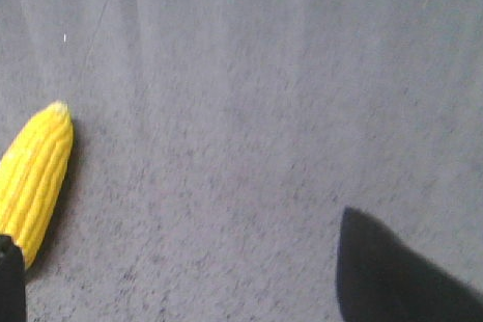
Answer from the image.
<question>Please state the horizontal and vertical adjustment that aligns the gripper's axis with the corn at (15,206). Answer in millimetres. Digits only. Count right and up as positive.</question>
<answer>(-112, -100)</answer>
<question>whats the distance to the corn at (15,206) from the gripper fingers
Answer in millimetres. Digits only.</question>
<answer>255</answer>
